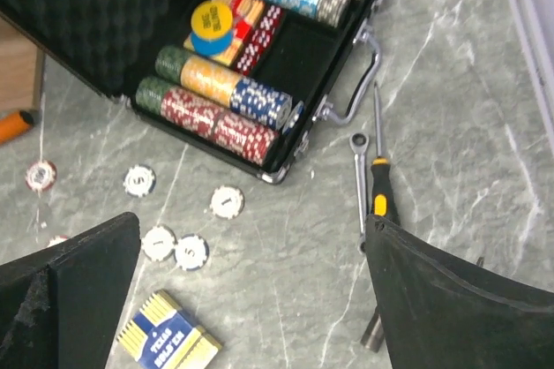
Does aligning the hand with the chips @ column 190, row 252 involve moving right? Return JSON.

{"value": false}

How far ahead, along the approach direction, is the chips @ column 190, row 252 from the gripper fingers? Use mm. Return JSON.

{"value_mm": 127}

